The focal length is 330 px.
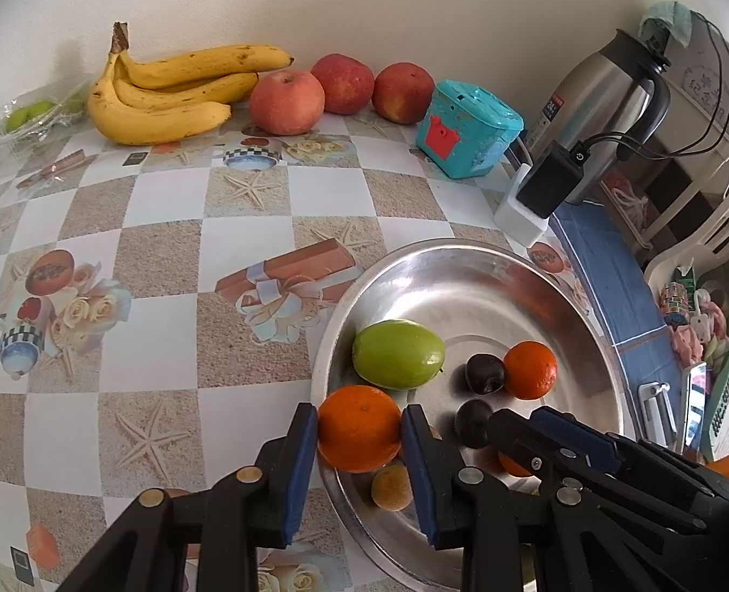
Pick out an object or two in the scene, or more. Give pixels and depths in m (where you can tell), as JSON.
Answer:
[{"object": "steel kettle", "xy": [608, 102]}, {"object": "bagged green fruit", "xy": [29, 115]}, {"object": "white block", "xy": [520, 217], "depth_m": 0.280}, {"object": "teal box", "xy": [466, 130], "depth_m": 0.270}, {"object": "steel bowl", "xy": [478, 269], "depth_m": 0.230}]

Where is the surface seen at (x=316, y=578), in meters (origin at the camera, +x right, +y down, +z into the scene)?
(-0.024, 0.143, 0.122)

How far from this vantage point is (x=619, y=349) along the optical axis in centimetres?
26.7

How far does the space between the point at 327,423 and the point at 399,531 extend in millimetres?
85

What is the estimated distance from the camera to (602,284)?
0.312 metres

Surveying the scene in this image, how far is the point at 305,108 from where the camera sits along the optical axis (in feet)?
0.853

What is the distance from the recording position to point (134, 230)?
19.6 cm

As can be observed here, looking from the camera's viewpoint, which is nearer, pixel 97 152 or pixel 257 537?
pixel 257 537

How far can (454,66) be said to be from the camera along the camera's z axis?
1.236 feet

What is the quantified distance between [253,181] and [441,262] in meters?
0.158

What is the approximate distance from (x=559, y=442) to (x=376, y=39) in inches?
17.75

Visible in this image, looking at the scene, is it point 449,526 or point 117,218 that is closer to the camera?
point 449,526

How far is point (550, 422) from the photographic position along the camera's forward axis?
14.1cm

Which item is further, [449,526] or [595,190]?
[595,190]

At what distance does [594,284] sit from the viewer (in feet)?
1.003

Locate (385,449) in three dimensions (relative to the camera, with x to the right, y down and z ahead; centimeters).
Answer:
(0.8, 5.7, 11.4)

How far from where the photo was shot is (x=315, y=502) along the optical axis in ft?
0.477

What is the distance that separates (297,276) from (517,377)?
0.154 metres
